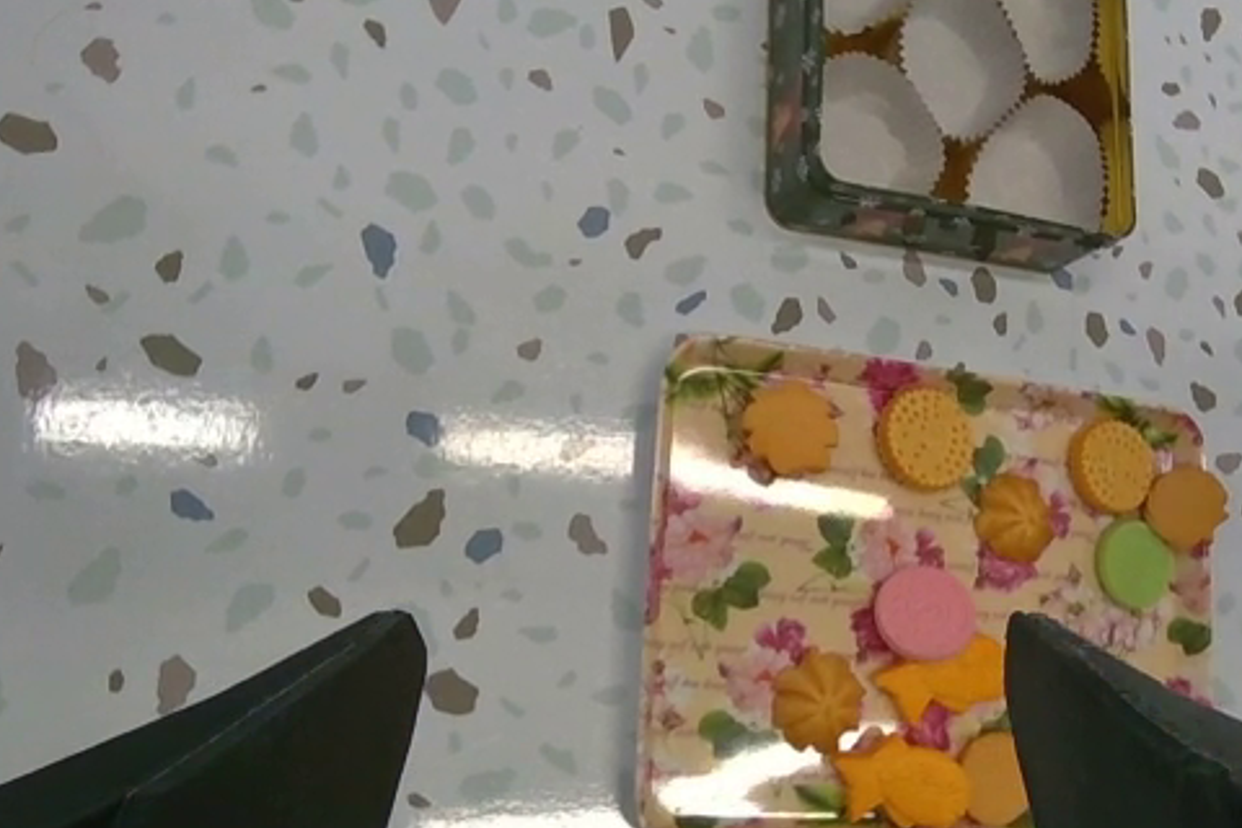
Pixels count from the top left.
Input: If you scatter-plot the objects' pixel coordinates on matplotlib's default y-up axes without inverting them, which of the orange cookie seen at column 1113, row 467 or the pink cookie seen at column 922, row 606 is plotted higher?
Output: The pink cookie.
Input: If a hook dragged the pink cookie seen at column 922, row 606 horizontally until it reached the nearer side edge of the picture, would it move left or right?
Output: Right.
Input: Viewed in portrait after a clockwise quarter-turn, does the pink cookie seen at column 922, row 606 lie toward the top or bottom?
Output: Bottom.
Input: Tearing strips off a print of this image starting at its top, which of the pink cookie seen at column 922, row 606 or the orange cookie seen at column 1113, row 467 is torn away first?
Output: The orange cookie.
